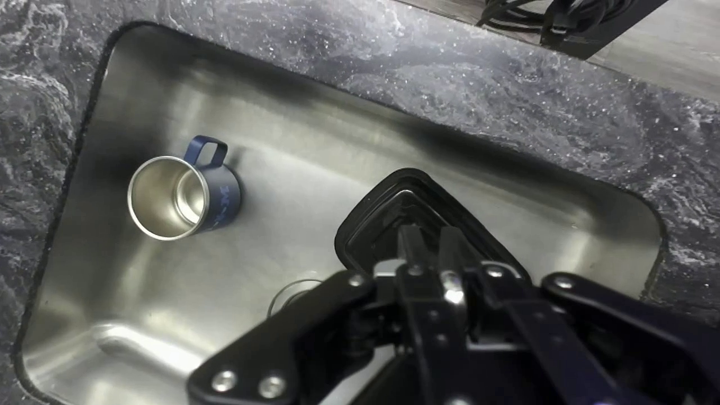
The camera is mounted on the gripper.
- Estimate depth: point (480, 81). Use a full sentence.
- The camera's distance to point (480, 81) comes out to 0.349 metres.
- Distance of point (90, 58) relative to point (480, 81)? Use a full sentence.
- Point (480, 81) and point (90, 58) sit about 0.378 metres from each other.
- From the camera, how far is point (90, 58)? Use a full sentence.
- The depth of point (90, 58) is 0.410 metres.
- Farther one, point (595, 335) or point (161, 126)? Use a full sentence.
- Measured from the camera, the farther of point (595, 335) and point (161, 126) is point (161, 126).
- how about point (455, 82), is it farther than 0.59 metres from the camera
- Nope.
